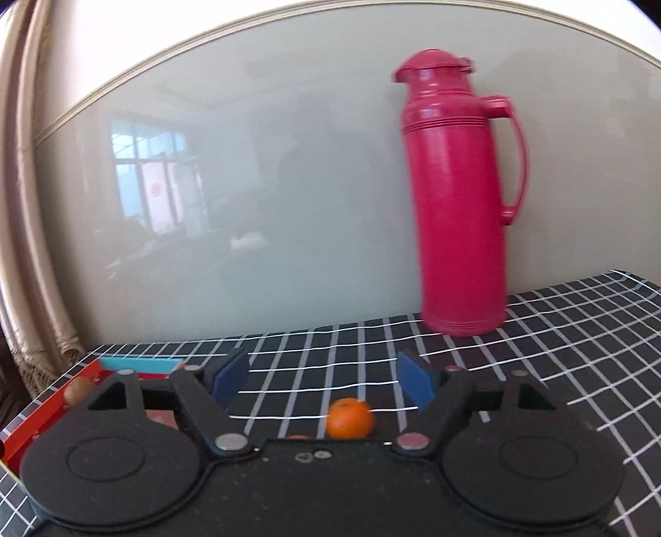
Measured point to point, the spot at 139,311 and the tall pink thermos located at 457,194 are 61 cm apart.
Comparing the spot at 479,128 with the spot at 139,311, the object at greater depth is the spot at 139,311.
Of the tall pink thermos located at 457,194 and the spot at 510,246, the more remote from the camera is the spot at 510,246.
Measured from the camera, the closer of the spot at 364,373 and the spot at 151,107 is the spot at 364,373.
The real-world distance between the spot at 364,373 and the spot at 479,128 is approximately 33 cm.
